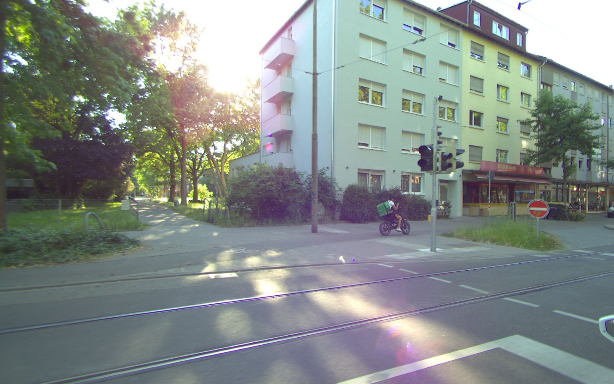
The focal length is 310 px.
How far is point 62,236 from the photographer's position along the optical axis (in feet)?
26.2

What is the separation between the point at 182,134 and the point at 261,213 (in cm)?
2288

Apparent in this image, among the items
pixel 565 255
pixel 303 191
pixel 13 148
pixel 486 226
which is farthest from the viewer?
pixel 303 191

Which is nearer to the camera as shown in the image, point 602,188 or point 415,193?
point 415,193

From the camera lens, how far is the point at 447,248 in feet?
31.2

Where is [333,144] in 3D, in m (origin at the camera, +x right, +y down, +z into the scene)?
(1.46, -2.97, 19.47)

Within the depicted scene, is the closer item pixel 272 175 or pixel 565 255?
pixel 565 255

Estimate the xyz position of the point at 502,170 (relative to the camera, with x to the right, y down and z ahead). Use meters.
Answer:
(16.83, -2.03, 27.41)

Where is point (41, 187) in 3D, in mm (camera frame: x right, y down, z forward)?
(-19859, -468, 23315)

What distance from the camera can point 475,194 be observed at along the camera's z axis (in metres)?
28.3

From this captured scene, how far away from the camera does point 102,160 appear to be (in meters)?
22.9

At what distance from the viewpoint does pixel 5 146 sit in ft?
25.0

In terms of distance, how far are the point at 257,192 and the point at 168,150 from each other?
30.3m

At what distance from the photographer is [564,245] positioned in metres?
10.6

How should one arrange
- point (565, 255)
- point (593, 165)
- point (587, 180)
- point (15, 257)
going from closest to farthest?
point (15, 257)
point (565, 255)
point (587, 180)
point (593, 165)

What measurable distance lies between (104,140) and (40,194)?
5.33 meters

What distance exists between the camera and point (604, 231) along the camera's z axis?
1469 cm

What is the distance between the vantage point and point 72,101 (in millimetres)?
9517

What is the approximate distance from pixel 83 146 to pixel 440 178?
87.1 feet

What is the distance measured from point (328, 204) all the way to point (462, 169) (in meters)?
13.5

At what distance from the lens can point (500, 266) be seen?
706 centimetres

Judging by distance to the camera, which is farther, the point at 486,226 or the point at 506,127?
the point at 506,127

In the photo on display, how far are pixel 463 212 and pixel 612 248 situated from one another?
16809 mm
